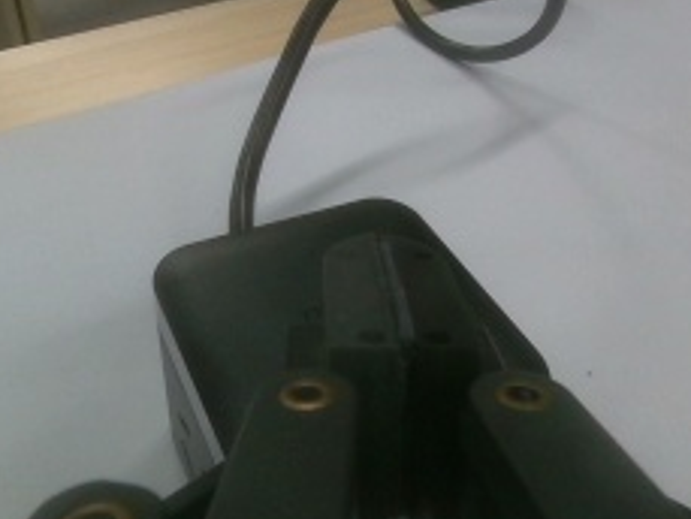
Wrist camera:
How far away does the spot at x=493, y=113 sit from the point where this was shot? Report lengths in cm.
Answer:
28.4 cm.
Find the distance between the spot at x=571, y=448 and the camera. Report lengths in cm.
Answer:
6.5 cm.
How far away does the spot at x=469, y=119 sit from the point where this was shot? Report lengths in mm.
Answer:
279 mm.
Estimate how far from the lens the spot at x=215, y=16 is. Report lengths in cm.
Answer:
36.2 cm.
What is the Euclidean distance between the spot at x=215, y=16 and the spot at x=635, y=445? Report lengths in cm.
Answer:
30.1 cm.
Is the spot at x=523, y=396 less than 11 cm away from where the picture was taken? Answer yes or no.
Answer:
Yes.
